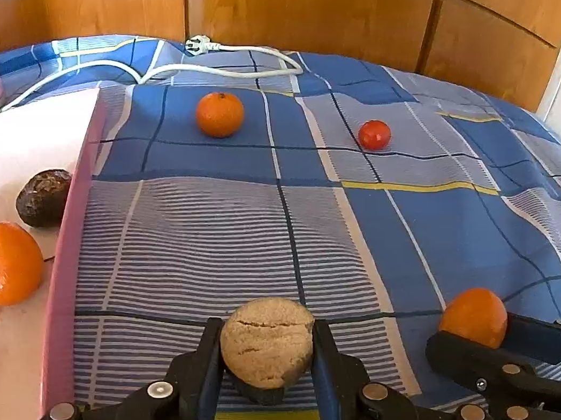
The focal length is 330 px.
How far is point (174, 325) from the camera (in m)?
0.138
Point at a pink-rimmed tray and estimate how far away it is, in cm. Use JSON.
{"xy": [68, 243], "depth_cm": 13.3}
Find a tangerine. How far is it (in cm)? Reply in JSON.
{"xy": [219, 113], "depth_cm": 23.9}
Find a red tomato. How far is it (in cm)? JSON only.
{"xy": [374, 134], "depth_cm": 25.6}
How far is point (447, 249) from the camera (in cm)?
18.9
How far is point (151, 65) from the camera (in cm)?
34.8
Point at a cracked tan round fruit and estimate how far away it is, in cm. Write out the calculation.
Pixel: (266, 342)
Opposite edges: (221, 334), (312, 351)
Apparent span = √((312 - 221)² + (351 - 334)²) = 93 px
Physical span ≈ 3.0 cm
Depth = focal length × physical span / apparent span = 330 × 3.0 / 93 = 10.6 cm
